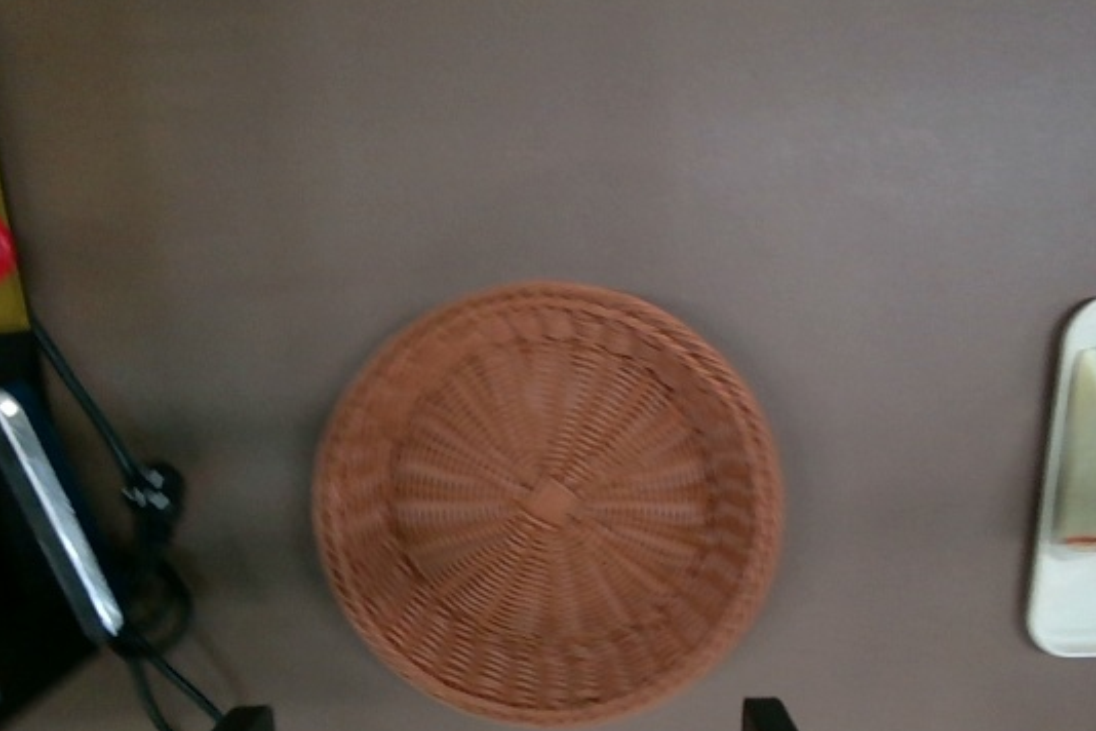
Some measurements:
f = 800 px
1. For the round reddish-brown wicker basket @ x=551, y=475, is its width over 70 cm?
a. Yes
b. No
b.
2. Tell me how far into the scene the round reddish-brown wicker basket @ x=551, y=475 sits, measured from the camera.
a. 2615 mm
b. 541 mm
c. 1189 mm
b.
